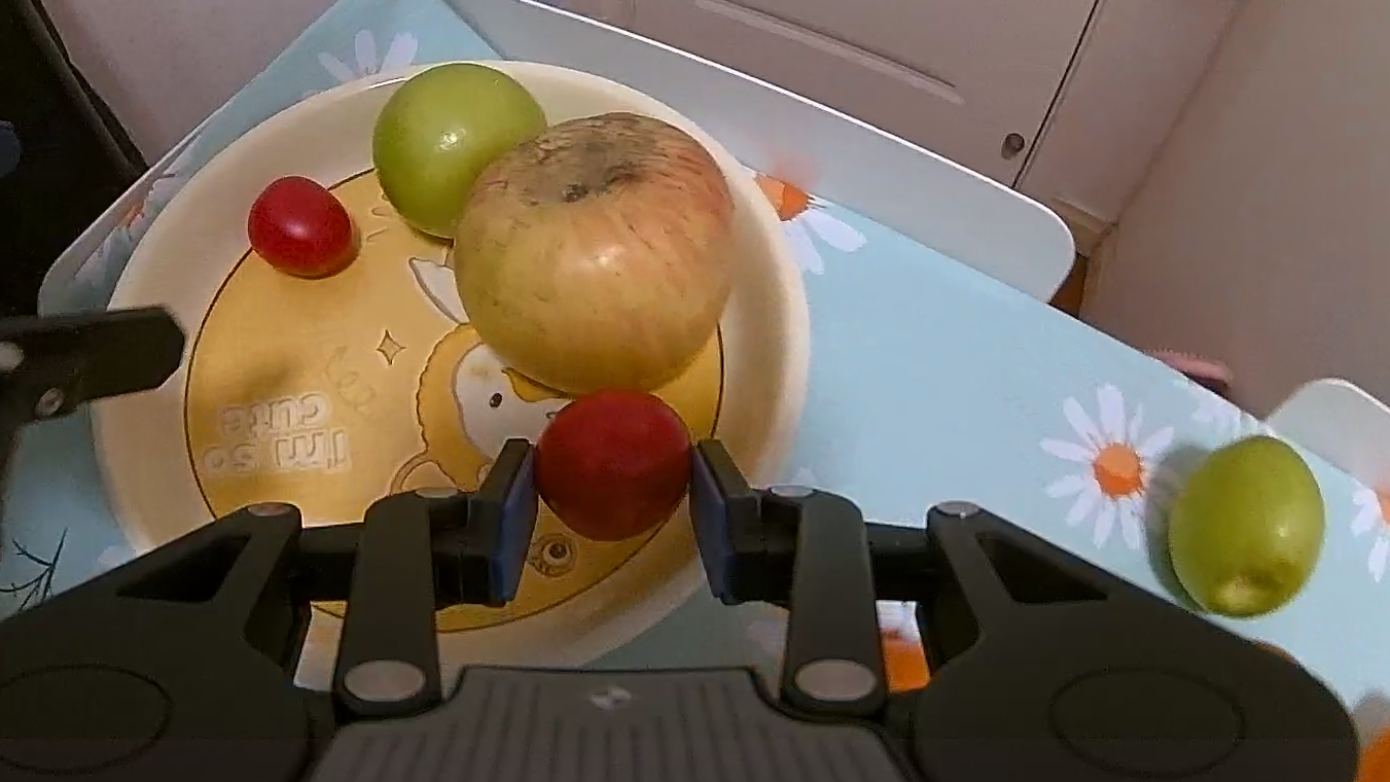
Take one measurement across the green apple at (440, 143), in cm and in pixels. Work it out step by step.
Real size ≈ 5.0 cm
Opposite edges: (390, 201), (503, 72)
Size in pixels = √((503 − 390)² + (201 − 72)²) = 171 px
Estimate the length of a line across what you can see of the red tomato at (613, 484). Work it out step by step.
Real size ≈ 2.8 cm
Opposite edges: (613, 390), (613, 540)
Size in pixels = 540 − 390 = 150 px
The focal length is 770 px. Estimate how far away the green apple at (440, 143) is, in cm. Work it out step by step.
Distance from the camera = focal length × real size ÷ size in pixels = 770 × 5.0 ÷ 171 = 22.5 cm
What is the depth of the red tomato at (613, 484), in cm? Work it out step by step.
Distance from the camera = focal length × real size ÷ size in pixels = 770 × 2.8 ÷ 150 = 14.4 cm
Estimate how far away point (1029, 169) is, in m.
1.14
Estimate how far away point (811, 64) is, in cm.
125.5
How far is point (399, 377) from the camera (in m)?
0.22
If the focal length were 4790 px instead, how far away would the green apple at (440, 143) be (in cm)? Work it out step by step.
Distance from the camera = focal length × real size ÷ size in pixels = 4790 × 5.0 ÷ 171 = 140.1 cm
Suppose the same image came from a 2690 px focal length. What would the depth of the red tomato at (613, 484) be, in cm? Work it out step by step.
Distance from the camera = focal length × real size ÷ size in pixels = 2690 × 2.8 ÷ 150 = 50.2 cm
